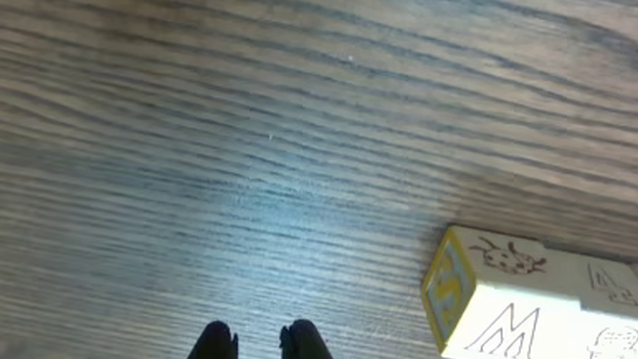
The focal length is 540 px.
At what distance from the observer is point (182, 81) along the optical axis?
14.9 cm

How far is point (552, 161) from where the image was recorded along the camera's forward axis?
16.8 centimetres

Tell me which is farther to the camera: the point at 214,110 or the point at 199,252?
the point at 199,252

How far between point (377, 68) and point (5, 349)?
179mm

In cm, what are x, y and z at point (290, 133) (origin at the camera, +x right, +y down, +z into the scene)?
(-0.9, -1.4, 15.9)

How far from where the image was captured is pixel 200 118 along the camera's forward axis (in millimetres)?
155

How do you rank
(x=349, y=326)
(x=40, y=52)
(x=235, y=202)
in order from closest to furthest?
(x=40, y=52)
(x=235, y=202)
(x=349, y=326)

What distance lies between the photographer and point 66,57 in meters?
0.143

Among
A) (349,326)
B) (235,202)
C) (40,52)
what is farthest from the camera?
(349,326)

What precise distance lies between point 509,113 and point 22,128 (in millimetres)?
144

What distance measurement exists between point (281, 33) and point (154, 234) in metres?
0.080

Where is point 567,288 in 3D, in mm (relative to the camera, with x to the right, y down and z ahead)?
(69, 31, 162)

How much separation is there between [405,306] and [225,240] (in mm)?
68

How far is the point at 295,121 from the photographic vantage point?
0.157 m

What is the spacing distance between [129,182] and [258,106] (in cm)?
4.9

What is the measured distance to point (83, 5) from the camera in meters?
0.136

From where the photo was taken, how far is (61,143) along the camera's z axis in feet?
0.515

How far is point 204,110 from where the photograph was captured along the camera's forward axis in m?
0.154

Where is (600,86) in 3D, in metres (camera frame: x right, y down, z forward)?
(0.077, -0.026, 0.156)

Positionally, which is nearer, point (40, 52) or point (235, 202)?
point (40, 52)

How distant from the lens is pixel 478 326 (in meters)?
0.160

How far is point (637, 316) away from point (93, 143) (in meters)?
0.165

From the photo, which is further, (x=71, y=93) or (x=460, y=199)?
(x=460, y=199)
